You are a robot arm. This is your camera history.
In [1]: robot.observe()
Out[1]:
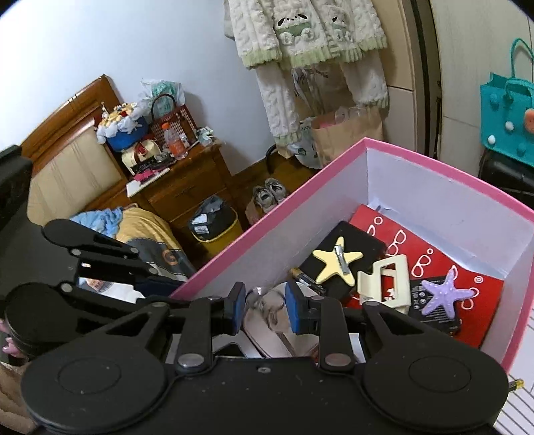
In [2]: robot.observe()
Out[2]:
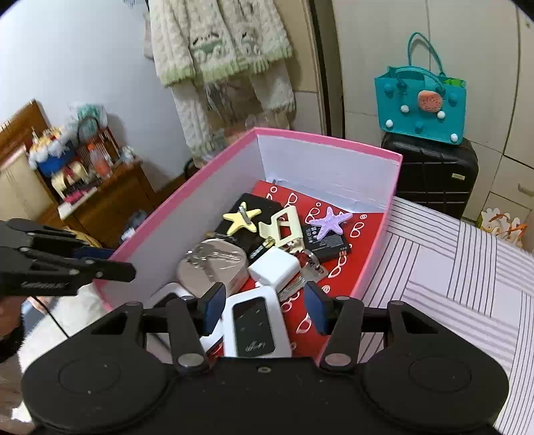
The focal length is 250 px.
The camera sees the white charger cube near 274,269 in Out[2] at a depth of 268mm.
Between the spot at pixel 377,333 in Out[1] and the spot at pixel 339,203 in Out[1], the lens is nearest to the spot at pixel 377,333 in Out[1].
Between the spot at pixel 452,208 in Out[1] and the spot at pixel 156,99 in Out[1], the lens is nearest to the spot at pixel 452,208 in Out[1].
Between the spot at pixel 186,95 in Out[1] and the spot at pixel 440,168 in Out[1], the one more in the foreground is the spot at pixel 440,168 in Out[1].
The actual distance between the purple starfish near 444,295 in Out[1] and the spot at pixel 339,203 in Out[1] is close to 145mm.
